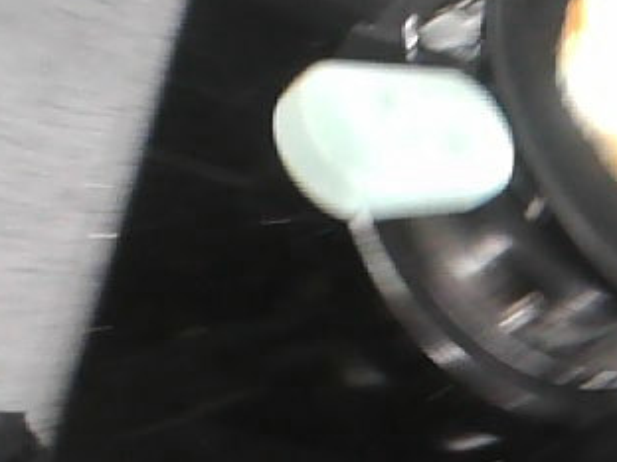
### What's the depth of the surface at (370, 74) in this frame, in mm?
Depth: 200 mm.

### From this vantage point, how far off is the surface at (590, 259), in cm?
Its depth is about 24.2 cm.

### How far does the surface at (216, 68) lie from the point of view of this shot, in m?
About 0.322 m from the camera.

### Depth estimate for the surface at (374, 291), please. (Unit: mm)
Depth: 311 mm.

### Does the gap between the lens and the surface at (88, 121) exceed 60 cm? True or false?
False.

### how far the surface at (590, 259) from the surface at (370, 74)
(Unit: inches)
approx 3.3 in

